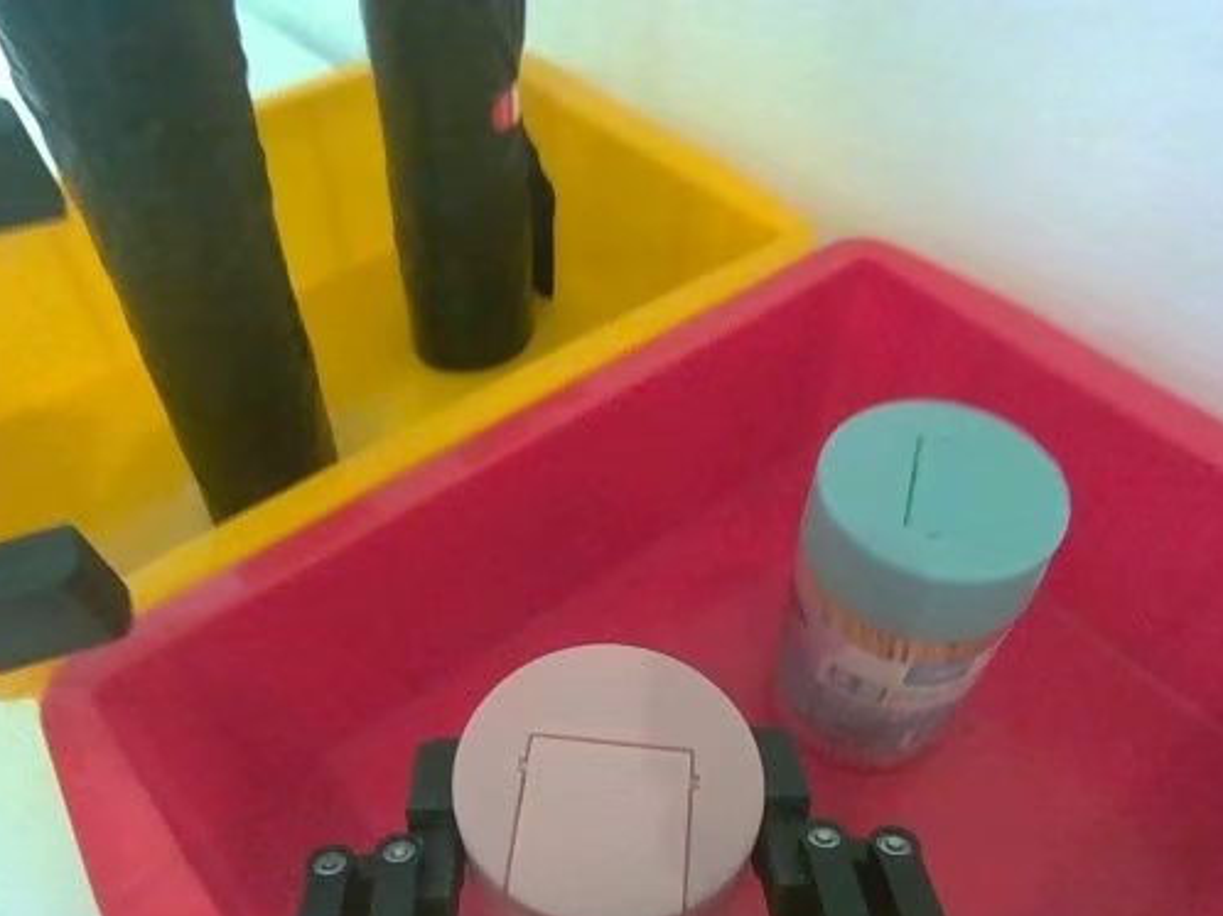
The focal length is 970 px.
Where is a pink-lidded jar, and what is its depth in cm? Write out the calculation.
Location: (610, 782)
Opposite edges: (453, 788), (764, 788)
Span in the image = 764 - 453 = 311 px
Physical span ≈ 4.9 cm
Distance from the camera = focal length × physical span / span in the image = 970 × 4.9 / 311 = 15.3 cm
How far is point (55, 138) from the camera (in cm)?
18.5
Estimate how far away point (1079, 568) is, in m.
0.254
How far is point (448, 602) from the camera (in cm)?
23.6
